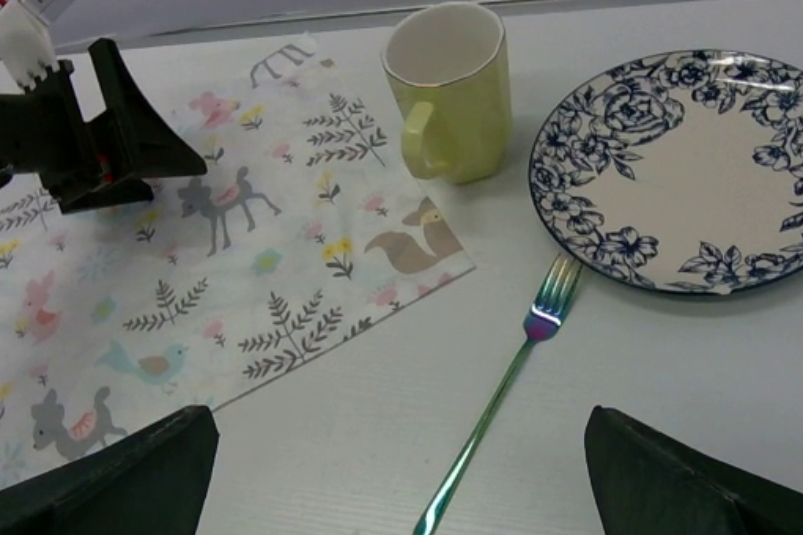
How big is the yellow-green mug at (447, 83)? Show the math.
True size ≈ 12.3 cm
Edges: (440, 5), (456, 183)
Apparent size = √((456 − 440)² + (183 − 5)²) = 179 px
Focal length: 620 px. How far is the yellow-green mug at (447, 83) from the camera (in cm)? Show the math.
Distance from the camera = focal length × true size / apparent size = 620 × 12.3 / 179 = 42.6 cm
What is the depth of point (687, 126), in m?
0.45
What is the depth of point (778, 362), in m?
0.36
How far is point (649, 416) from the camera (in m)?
0.37
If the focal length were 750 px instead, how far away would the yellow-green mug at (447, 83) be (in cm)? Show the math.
Distance from the camera = focal length × true size / apparent size = 750 × 12.3 / 179 = 51.5 cm
